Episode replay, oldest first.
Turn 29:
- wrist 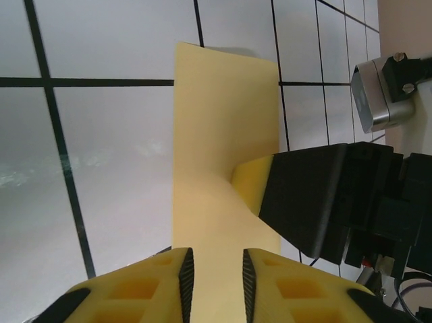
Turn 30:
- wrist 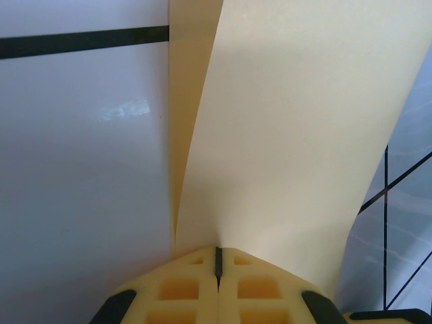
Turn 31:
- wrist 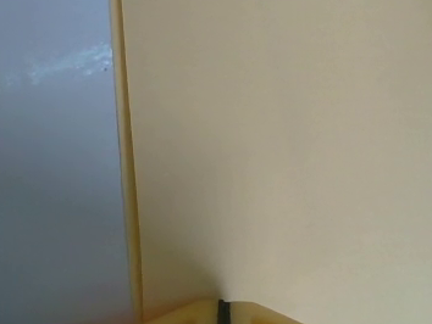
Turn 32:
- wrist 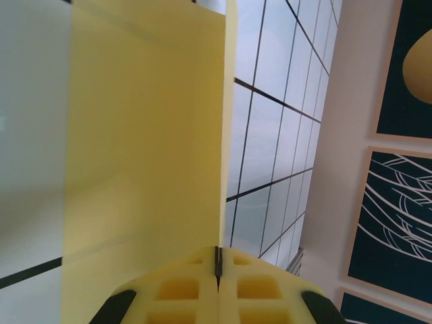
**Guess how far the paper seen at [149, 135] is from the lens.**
Roughly 0.139 m from the viewpoint.

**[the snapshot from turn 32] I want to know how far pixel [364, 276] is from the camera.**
Close to 0.619 m.

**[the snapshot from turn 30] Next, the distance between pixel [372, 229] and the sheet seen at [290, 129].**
roughly 0.112 m

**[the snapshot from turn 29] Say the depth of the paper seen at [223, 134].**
Somewhere near 0.197 m.

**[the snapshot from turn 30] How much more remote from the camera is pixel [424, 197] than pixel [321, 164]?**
by 0.096 m

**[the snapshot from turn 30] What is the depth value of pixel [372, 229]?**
Estimated at 0.165 m.

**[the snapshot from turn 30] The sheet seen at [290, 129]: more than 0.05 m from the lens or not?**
Yes

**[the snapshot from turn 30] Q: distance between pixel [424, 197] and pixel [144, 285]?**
Roughly 0.233 m in a straight line.

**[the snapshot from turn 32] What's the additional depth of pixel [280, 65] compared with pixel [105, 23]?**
Pixel [280, 65] is farther by 0.187 m.

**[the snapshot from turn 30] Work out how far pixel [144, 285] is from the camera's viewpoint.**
The camera is 0.066 m from pixel [144, 285].

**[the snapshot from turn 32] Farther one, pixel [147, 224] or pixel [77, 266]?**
Pixel [147, 224], by depth.

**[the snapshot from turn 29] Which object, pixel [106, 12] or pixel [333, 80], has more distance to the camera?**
Pixel [333, 80] is further away.

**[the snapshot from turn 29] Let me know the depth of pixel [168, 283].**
Close to 0.066 m.

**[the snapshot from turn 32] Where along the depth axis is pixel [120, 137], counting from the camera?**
0.123 m or so.

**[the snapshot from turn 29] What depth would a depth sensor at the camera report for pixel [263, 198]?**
Estimated at 0.151 m.

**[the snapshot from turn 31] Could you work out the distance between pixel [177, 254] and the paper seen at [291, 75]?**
Around 0.042 m.

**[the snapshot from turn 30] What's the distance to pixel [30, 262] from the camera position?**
Somewhere near 0.063 m.

